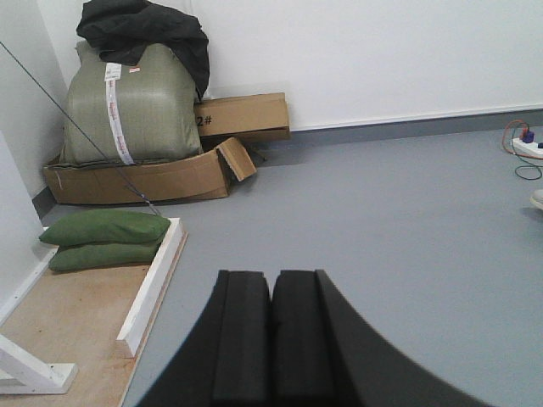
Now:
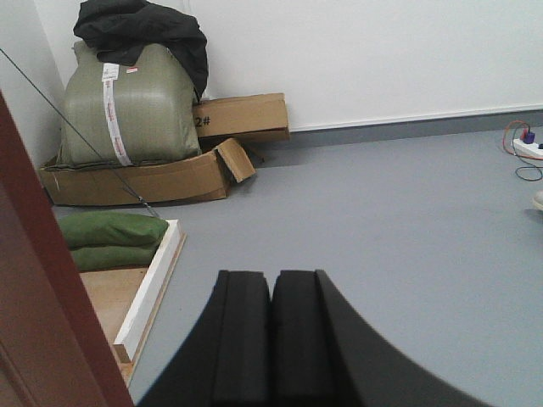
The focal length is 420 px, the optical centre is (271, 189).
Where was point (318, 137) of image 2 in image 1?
[319, 137]
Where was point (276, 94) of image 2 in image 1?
[276, 94]
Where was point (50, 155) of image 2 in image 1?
[53, 154]
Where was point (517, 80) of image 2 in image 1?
[517, 80]
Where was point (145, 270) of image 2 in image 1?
[147, 267]
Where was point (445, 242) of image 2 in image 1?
[444, 241]
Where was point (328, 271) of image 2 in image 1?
[328, 271]
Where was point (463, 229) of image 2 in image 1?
[462, 227]
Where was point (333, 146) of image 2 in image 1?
[333, 145]
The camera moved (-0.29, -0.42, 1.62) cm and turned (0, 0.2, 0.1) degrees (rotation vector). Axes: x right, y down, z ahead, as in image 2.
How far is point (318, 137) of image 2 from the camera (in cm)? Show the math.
Match in image 1: (319, 137)
Lens distortion: small
With the camera's turn undone = (319, 137) rotated by (0, -0.2, -0.1) degrees = (317, 137)
Shift in x = 317 - 318 = -1 px, too small to triangulate
Depth by eye ≈ 248.1 cm
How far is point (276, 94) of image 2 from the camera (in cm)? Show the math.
Match in image 1: (276, 94)
Lens distortion: small
With the camera's turn undone = (276, 94) rotated by (0, -0.2, -0.1) degrees = (274, 94)
Shift in x = 274 - 276 = -2 px, too small to triangulate
Depth by eye ≈ 229.6 cm
